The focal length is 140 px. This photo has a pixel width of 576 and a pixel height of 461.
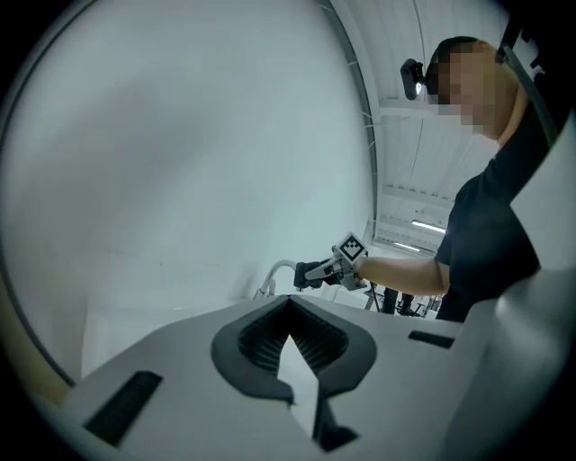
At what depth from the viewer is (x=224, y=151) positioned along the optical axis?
1.059ft

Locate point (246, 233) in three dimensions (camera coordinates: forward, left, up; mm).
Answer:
(445, 142, -17)

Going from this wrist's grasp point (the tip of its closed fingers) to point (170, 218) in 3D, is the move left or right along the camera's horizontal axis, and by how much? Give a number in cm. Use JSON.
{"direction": "left", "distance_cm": 28.3}

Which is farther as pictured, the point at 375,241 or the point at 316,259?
the point at 375,241

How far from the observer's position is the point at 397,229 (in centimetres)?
445.1

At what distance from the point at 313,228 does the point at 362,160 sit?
4.469 ft

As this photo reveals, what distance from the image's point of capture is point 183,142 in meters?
0.237

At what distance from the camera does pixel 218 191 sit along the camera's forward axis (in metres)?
0.341

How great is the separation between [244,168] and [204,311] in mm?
467

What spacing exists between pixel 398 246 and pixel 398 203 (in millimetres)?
3453

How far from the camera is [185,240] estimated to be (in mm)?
298

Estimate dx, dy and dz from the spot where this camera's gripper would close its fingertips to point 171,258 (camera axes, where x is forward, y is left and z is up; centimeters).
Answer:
(16.4, 29.9, -2.2)

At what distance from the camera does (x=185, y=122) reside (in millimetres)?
224

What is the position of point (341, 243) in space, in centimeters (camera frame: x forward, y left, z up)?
(36.3, -14.6, -4.2)

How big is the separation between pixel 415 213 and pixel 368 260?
4235 mm

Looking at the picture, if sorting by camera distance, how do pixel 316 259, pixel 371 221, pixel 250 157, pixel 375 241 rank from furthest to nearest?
1. pixel 375 241
2. pixel 371 221
3. pixel 316 259
4. pixel 250 157

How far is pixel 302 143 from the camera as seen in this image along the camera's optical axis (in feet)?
1.839

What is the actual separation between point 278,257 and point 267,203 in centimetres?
25.7

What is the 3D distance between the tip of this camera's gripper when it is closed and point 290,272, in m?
0.633

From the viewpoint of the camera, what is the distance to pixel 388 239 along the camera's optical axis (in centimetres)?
544.5

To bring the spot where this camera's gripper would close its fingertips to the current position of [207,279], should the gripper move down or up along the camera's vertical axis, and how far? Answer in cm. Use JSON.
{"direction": "down", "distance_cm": 10.0}

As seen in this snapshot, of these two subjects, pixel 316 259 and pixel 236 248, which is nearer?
pixel 236 248

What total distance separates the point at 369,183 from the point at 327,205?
6.362 ft

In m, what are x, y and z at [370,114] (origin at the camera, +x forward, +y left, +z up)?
(1.186, -0.960, 1.342)

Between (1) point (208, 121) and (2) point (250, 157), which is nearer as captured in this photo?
(1) point (208, 121)

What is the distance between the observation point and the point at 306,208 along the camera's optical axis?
70.0 centimetres

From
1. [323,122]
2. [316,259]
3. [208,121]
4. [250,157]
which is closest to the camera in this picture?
[208,121]
